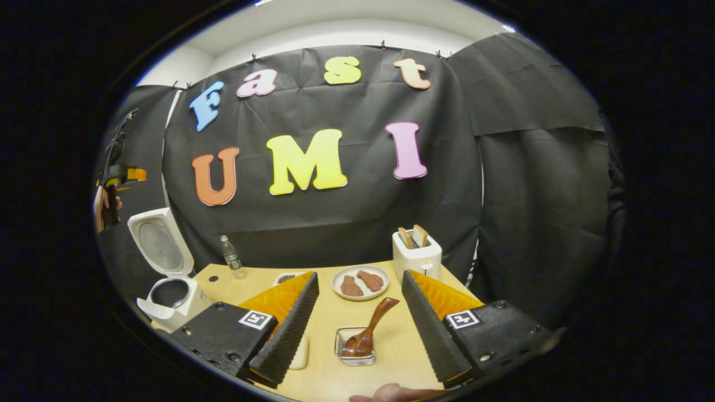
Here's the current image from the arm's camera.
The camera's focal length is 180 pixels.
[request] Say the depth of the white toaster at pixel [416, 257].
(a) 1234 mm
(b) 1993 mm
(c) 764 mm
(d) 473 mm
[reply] d
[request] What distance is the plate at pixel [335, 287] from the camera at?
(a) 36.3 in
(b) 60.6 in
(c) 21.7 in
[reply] c
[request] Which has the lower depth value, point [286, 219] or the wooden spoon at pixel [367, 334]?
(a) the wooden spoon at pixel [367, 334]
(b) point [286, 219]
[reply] a
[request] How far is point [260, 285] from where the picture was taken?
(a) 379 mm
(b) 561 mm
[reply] b
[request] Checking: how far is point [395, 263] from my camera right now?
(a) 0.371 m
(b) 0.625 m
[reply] b
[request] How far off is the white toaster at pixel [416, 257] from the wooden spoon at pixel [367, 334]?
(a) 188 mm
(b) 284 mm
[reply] b
